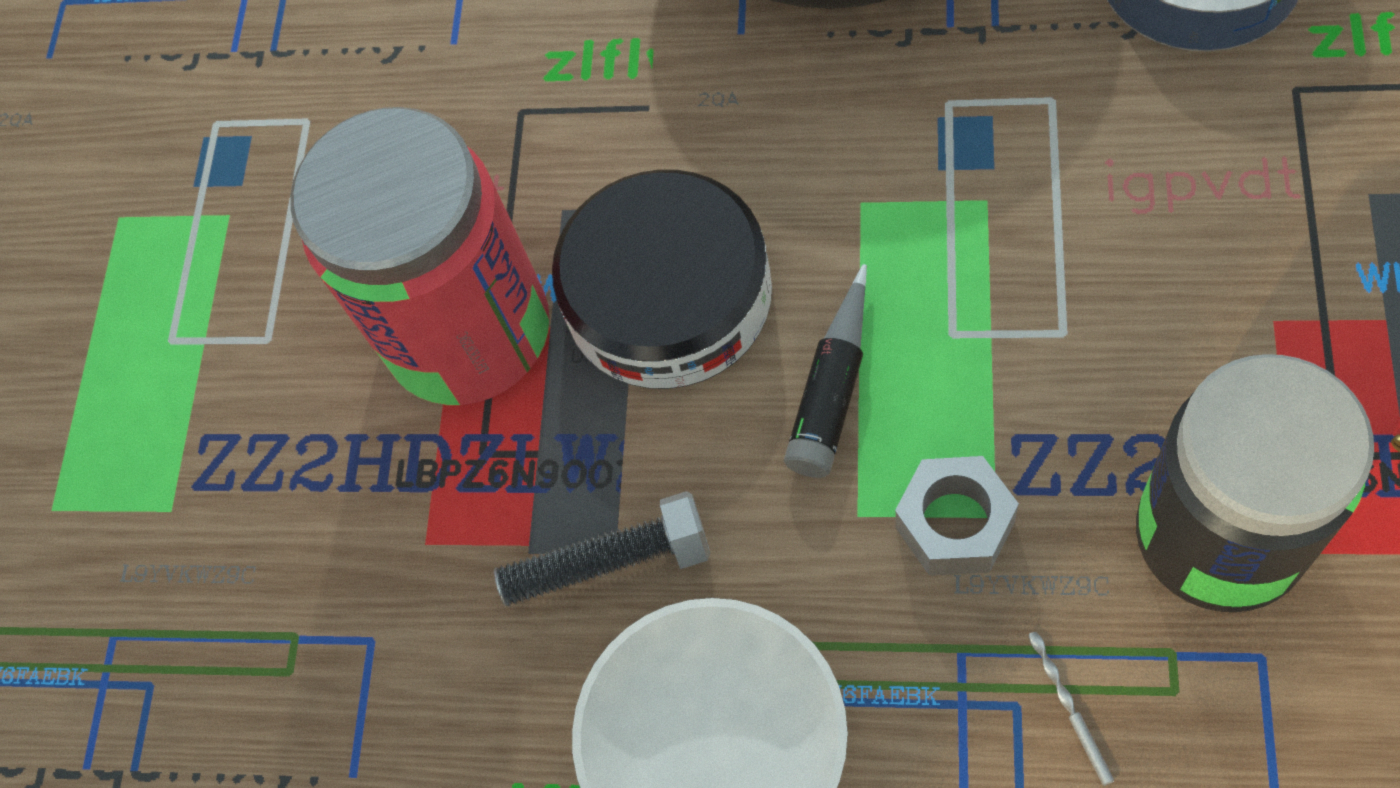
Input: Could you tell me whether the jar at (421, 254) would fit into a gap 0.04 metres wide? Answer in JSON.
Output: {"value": false}
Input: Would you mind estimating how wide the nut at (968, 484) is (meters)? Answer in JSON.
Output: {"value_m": 0.043}
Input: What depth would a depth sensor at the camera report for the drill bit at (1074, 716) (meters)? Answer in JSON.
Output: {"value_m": 0.539}
